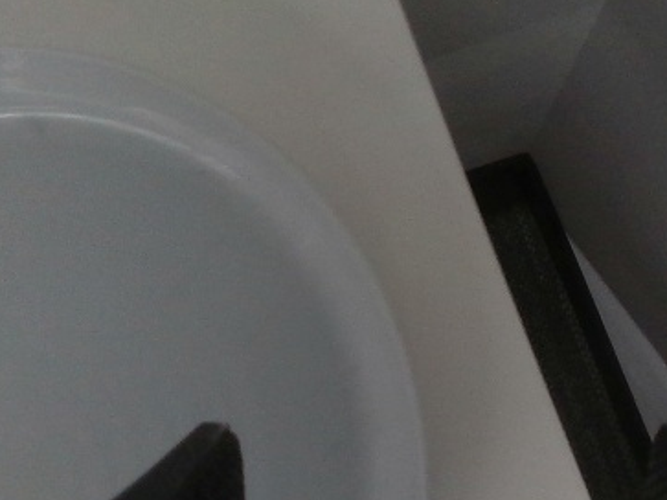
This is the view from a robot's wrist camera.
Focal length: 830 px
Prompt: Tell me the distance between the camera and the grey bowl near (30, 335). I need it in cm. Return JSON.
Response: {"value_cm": 20.5}

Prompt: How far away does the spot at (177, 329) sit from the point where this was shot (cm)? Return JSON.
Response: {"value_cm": 20.2}

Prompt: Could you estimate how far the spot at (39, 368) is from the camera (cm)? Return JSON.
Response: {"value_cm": 20.4}

